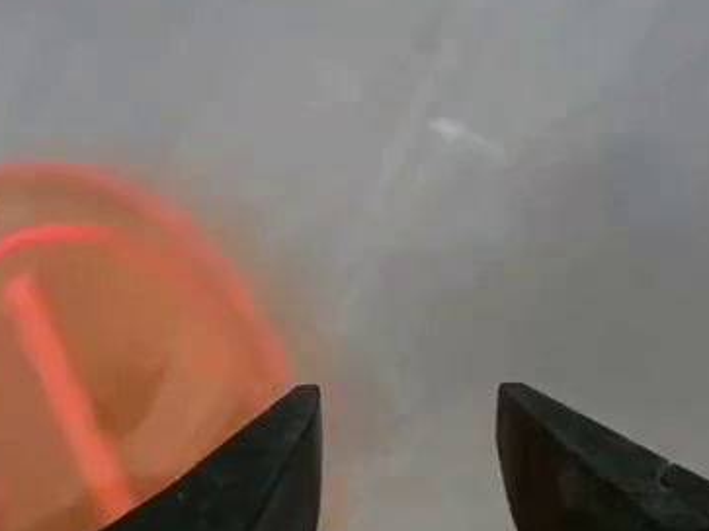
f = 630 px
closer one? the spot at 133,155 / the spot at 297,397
the spot at 297,397
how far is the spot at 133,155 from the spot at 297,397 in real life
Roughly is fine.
about 5 inches
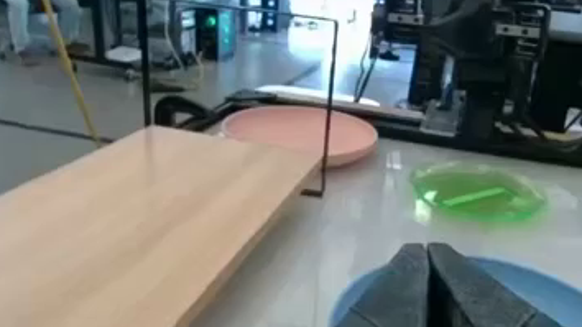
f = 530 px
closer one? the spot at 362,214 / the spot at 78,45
the spot at 362,214
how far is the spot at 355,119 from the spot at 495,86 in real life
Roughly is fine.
about 8 inches
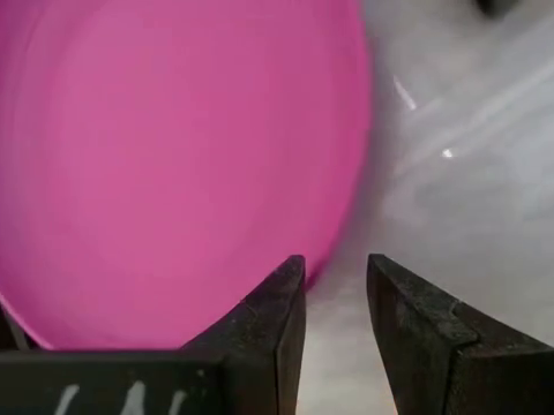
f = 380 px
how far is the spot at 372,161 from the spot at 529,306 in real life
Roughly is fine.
about 3 inches
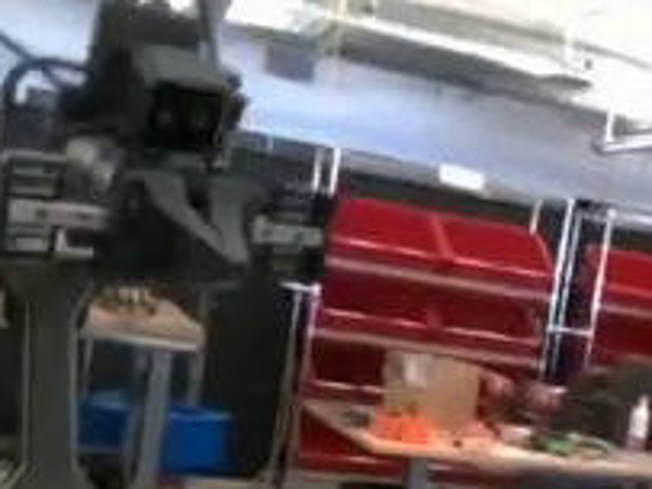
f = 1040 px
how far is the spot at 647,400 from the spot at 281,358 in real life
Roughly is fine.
about 55 inches
